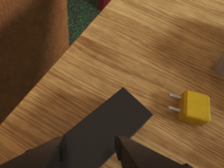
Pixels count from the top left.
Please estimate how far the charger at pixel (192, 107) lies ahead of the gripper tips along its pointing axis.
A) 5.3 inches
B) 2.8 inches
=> B
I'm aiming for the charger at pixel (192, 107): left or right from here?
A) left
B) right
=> B
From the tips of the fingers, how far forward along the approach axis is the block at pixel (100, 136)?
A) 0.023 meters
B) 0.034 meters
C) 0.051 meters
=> A
